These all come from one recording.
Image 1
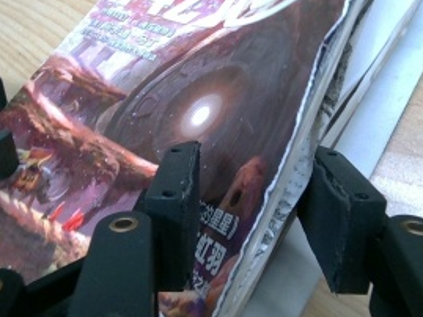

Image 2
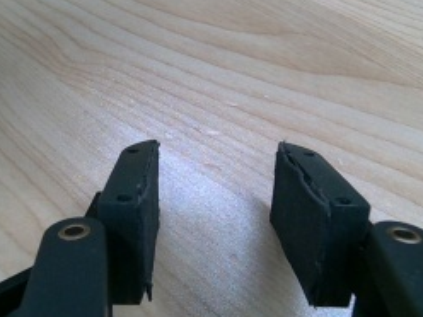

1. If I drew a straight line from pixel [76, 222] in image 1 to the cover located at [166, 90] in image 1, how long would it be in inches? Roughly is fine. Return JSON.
{"value_in": 3}
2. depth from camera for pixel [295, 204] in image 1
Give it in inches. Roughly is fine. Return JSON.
{"value_in": 4}
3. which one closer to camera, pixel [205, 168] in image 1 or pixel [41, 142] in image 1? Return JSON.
{"value": "pixel [205, 168] in image 1"}
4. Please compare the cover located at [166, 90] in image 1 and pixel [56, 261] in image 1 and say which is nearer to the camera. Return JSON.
{"value": "pixel [56, 261] in image 1"}
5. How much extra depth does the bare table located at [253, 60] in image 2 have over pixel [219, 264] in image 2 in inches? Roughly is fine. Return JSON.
{"value_in": 2}
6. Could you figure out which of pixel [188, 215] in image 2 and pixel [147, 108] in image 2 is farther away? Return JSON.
{"value": "pixel [147, 108] in image 2"}
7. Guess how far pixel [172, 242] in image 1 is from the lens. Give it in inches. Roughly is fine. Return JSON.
{"value_in": 3}
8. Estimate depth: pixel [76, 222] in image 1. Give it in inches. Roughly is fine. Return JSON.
{"value_in": 6}
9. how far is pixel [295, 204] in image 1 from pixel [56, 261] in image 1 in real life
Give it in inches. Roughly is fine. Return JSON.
{"value_in": 4}
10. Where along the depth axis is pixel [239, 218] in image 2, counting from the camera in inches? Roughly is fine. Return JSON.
{"value_in": 4}
